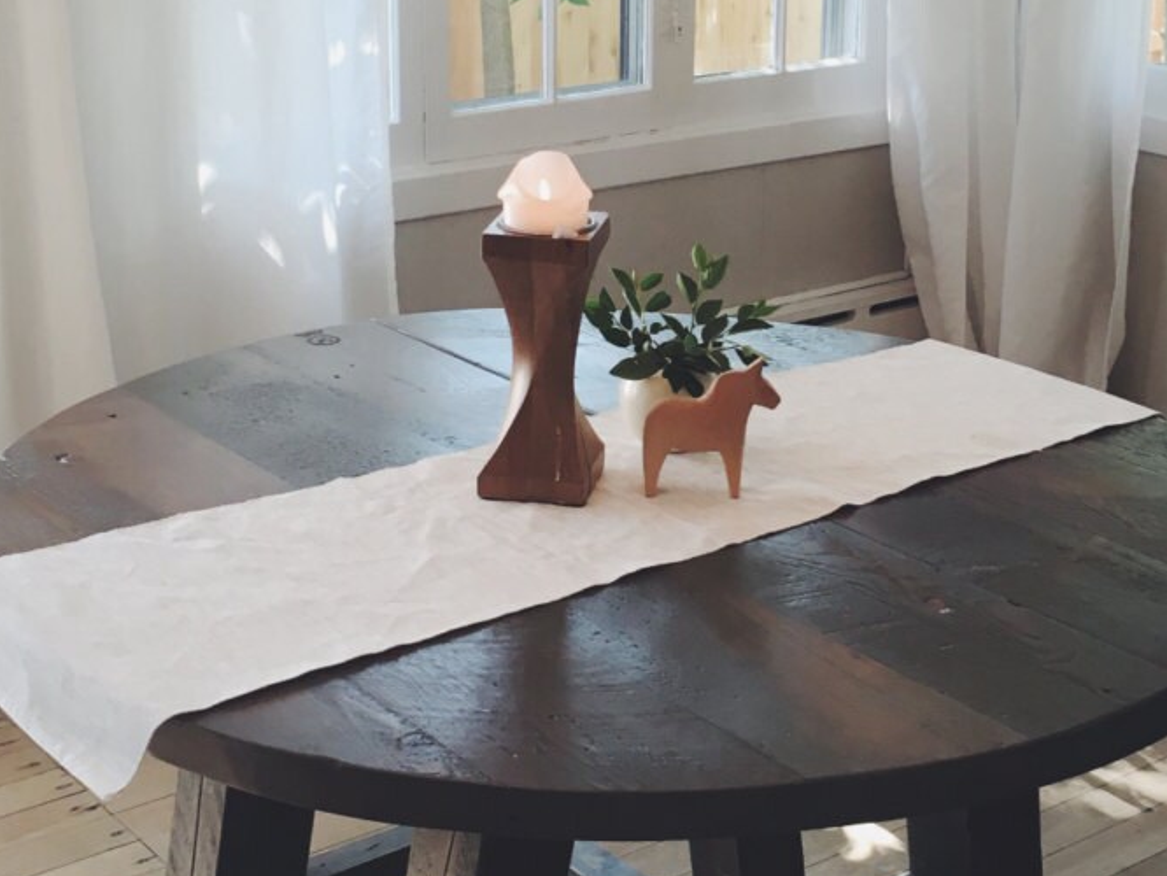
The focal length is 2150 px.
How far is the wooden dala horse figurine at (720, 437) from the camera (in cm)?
217.0
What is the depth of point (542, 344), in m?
2.113
